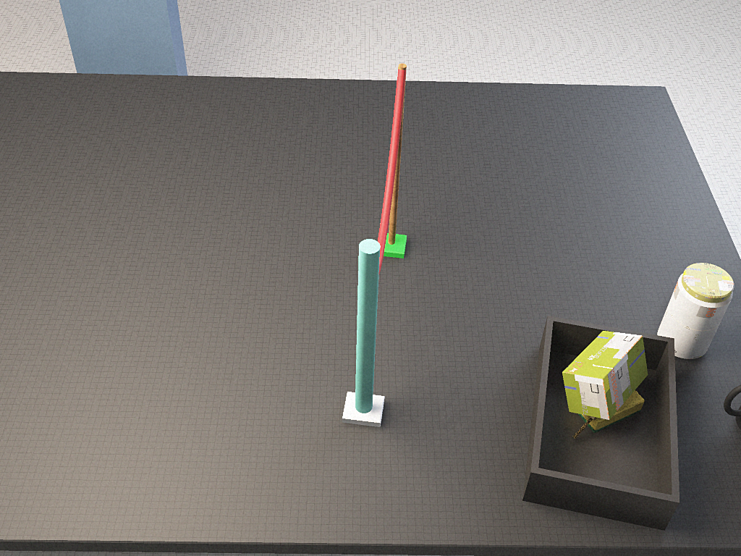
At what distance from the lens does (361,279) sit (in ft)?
3.673

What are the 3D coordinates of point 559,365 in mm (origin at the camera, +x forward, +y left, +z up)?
(1413, -310, -144)

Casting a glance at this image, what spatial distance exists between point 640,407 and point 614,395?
0.103 meters

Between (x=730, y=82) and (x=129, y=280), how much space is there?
2.728 m

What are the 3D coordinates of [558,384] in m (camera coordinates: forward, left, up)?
(1.386, -0.302, -0.171)

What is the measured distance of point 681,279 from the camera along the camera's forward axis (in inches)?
54.17

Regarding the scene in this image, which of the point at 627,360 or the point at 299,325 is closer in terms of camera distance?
the point at 627,360

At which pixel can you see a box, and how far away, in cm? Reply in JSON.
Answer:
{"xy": [605, 374], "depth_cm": 124.2}

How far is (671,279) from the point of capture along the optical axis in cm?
156.7

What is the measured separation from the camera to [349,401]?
4.384ft

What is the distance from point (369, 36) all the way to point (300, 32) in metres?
0.285

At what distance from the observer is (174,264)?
5.114ft

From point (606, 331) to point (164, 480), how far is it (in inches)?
27.93

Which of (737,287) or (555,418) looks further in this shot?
(737,287)

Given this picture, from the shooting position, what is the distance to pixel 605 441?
131.2 centimetres

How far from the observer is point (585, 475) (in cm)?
126.9

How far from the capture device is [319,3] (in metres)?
3.745

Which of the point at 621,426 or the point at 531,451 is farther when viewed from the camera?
the point at 621,426
